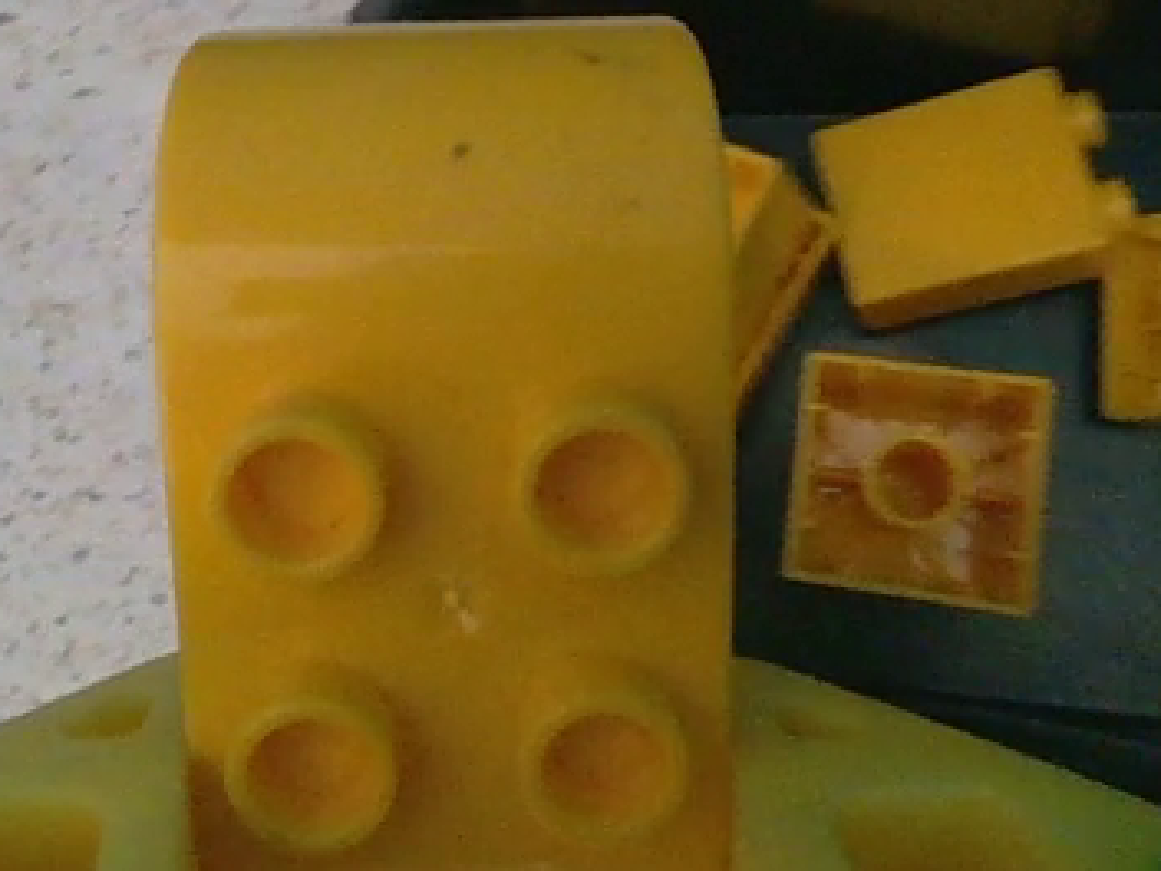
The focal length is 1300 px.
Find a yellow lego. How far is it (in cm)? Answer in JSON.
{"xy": [968, 202], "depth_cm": 20.1}
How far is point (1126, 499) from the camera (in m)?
0.203
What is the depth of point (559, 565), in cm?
7.2
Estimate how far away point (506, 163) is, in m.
0.074
